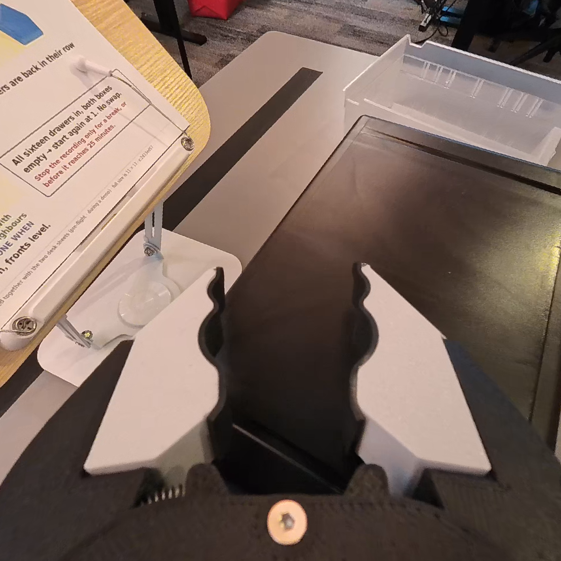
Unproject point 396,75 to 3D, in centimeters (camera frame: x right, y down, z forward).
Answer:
(21.0, -36.1, 59.1)

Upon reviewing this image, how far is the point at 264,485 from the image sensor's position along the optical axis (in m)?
0.120

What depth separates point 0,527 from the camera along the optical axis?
0.051m

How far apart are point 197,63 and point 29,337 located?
236.0 cm

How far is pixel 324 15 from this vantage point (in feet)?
8.094

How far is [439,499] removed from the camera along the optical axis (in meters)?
0.052

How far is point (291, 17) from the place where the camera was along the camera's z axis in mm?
2441

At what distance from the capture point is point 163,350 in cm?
8.7

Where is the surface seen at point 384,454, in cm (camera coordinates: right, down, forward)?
(2.2, 3.7, 6.3)

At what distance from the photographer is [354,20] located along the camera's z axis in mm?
2420

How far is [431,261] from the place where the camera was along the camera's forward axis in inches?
6.78

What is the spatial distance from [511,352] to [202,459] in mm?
147

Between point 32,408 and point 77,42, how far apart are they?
348 millimetres

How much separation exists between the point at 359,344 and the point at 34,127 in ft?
0.881

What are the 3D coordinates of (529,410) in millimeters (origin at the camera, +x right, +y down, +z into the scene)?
(107, 56, 129)

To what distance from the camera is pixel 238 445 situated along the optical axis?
0.127m
